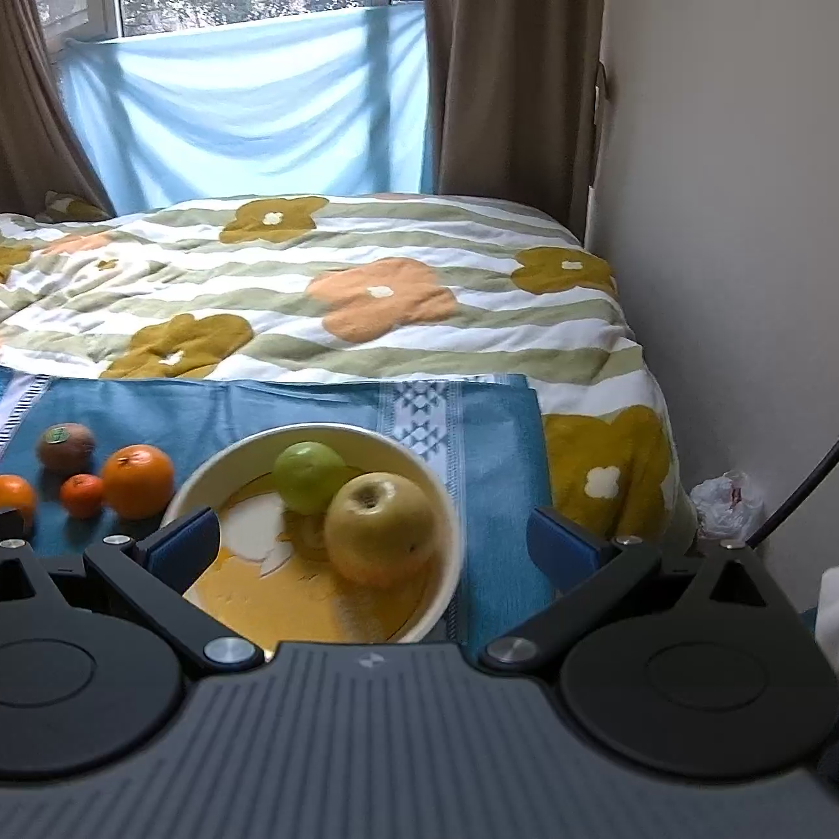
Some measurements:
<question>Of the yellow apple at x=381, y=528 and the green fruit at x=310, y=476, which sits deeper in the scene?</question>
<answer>The green fruit</answer>
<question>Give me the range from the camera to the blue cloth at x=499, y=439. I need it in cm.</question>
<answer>Around 39.4 centimetres</answer>
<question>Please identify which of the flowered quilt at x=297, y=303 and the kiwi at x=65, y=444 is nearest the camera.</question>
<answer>The kiwi</answer>
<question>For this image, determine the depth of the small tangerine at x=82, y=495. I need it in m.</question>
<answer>Around 0.339 metres</answer>
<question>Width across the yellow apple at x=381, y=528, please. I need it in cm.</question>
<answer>Around 7.3 centimetres</answer>
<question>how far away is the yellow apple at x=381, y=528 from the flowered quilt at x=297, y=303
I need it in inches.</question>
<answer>Around 27.6 inches</answer>
